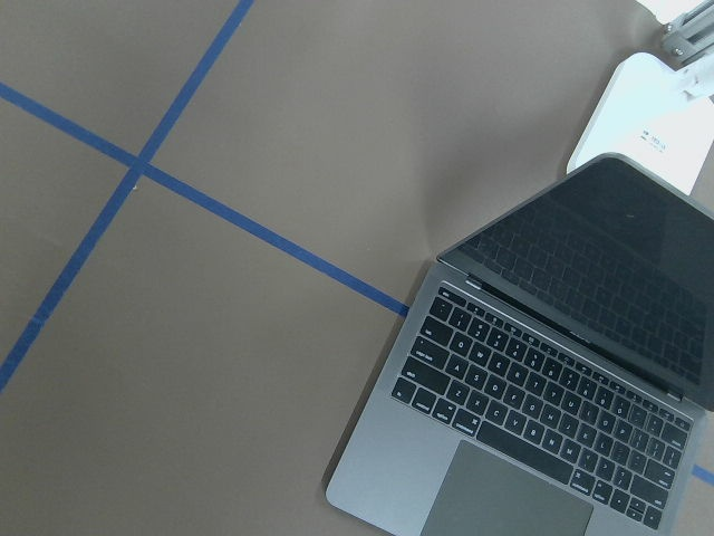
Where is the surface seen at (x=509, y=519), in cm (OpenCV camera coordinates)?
(12.6, 20.7, 43.0)

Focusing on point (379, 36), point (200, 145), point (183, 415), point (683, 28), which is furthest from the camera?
point (683, 28)

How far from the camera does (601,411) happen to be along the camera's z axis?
1.517 feet

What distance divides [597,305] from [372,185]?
207mm

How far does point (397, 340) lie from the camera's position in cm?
43.3

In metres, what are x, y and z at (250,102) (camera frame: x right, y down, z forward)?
(-0.090, -0.143, 0.440)

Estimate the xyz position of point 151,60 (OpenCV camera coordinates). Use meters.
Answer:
(-0.170, -0.173, 0.427)

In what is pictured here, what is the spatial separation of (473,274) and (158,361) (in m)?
0.266

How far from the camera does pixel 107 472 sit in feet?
1.244

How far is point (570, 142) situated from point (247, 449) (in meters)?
0.406

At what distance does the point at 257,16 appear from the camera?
45.1cm

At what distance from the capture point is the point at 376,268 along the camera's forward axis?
444mm

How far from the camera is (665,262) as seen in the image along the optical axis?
1.045 feet

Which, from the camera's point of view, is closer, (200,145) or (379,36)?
(200,145)

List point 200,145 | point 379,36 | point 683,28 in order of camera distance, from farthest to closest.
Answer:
point 683,28, point 379,36, point 200,145

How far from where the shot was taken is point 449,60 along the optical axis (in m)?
0.486

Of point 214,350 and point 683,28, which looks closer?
point 214,350

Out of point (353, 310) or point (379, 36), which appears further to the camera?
point (379, 36)

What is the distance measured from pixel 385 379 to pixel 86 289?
24.3 cm

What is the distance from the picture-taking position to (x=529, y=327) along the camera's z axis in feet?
1.509

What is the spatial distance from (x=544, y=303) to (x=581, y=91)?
0.228 meters

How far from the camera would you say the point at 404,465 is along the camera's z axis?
41.9 cm

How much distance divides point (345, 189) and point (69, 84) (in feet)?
0.770
